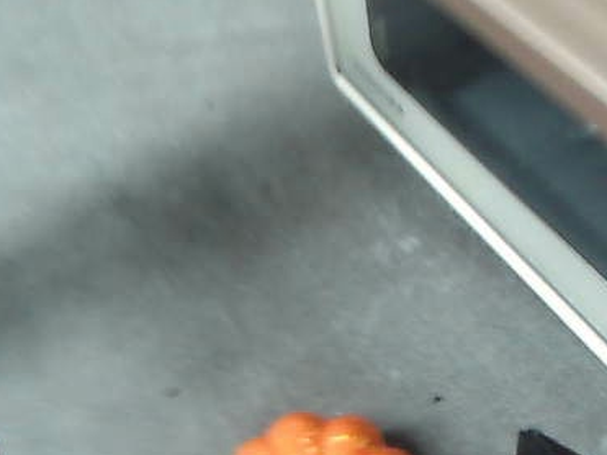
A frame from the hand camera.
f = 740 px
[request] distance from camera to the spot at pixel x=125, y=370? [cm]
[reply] 35.2
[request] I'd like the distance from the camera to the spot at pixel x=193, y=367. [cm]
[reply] 34.8
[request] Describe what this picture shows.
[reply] A blurry close view of a grey surface shows a pale-framed object with a dark panel at the upper right, a shiny orange lumpy object at the bottom edge and a small black piece near the lower right corner.
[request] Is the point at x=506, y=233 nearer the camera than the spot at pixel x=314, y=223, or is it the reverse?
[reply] point at x=506, y=233
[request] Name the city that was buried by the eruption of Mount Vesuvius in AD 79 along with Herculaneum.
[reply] Pompeii was buried along with Herculaneum.
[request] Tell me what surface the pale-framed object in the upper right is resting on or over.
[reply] The pale-framed object is on or just over a grey, smudged surface.
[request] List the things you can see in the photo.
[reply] A grey surface, a pale-framed object with a dark panel, a shiny orange lumpy object and a small black object are in view.
